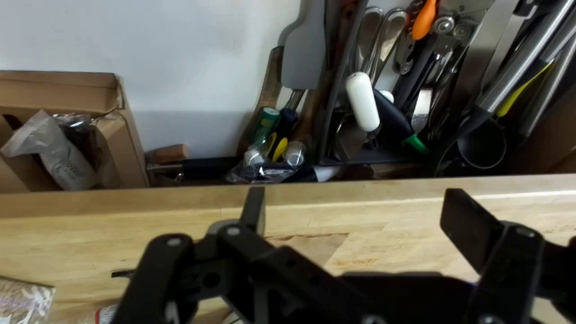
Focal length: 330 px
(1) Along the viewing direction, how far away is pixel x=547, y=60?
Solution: Around 401 millimetres.
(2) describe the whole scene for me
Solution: An open drawer with a white bottom is seen from above, with a light wooden edge running across the view. A black tray on the right is crammed with metal and dark-handled utensils, with more tools loose beside it and an open cardboard box holding a plastic bag on the left. Black gripper parts cover the bottom of the frame.
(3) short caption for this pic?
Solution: Robot gripper over a cluttered utensil drawer
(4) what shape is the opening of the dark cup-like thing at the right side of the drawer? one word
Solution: Round
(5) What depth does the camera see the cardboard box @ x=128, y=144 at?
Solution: Around 420 millimetres.
